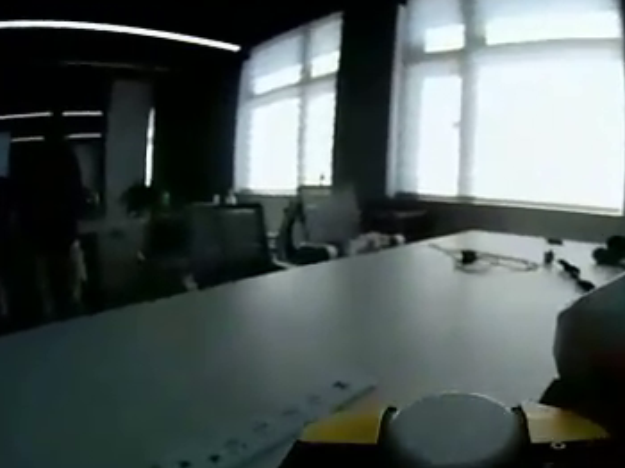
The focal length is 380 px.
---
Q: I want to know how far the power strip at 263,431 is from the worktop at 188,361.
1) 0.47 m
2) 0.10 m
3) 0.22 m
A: 3)
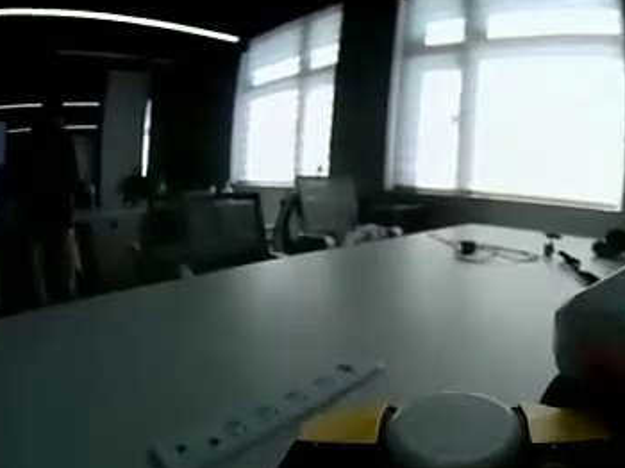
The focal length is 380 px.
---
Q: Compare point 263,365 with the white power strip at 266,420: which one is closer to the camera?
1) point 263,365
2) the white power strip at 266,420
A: 2)
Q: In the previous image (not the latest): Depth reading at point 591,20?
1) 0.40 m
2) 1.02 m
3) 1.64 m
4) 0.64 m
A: 3)
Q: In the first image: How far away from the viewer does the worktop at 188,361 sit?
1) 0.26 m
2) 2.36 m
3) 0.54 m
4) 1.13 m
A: 3)
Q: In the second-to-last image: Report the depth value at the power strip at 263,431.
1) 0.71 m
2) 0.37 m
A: 2)
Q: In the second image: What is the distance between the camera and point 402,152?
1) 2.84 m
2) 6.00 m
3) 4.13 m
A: 1)
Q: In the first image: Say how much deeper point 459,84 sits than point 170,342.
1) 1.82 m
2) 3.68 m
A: 1)
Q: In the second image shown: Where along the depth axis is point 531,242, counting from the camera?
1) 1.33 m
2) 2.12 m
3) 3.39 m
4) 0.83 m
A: 1)
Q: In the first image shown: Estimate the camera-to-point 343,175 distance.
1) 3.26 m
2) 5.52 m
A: 1)
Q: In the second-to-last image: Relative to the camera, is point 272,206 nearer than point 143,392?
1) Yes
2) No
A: 2)
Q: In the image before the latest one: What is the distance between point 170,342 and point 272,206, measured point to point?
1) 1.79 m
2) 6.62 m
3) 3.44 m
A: 3)
